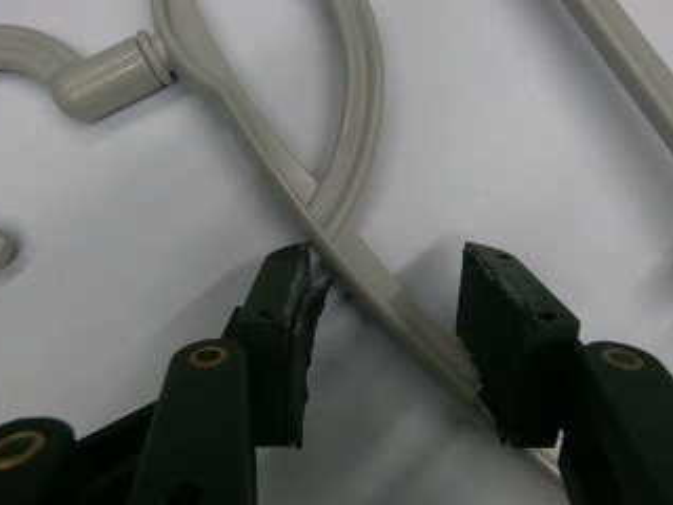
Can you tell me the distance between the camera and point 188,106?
12.9cm

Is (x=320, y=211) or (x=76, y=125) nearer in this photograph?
(x=320, y=211)

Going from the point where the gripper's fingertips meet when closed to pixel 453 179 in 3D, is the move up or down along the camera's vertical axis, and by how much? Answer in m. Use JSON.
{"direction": "up", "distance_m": 0.028}

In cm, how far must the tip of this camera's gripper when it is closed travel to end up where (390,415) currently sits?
3.5

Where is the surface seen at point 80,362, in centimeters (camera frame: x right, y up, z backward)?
(-6.5, -2.8, -11.7)

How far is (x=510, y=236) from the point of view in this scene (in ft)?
0.40

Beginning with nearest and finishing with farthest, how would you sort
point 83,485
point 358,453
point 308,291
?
point 83,485
point 308,291
point 358,453

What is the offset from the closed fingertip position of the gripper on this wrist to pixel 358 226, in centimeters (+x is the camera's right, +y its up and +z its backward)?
(-0.7, 1.4, -0.4)

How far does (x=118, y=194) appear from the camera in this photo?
125 millimetres

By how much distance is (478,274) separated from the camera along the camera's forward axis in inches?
3.46

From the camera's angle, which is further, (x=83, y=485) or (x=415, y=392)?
(x=415, y=392)

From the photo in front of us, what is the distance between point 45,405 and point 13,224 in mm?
49

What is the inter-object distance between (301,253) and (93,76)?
0.08 metres

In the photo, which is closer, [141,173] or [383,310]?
[383,310]

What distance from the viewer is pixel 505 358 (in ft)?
0.25

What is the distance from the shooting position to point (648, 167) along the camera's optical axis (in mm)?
126

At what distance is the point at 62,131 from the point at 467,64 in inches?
4.58

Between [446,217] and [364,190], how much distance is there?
0.93 inches

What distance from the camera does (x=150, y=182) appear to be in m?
0.13

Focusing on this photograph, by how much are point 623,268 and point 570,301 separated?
0.03 meters

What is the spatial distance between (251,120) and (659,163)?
0.12 metres

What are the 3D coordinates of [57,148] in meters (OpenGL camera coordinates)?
(-0.077, 0.029, -0.127)

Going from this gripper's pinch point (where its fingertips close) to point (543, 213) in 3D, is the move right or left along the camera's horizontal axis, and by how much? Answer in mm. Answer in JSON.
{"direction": "right", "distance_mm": 45}

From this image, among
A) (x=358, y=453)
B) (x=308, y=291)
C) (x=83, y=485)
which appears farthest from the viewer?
(x=358, y=453)

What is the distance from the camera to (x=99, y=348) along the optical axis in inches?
4.63

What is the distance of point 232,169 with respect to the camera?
0.414ft

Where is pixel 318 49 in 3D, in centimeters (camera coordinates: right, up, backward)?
(-0.5, 5.9, -13.2)
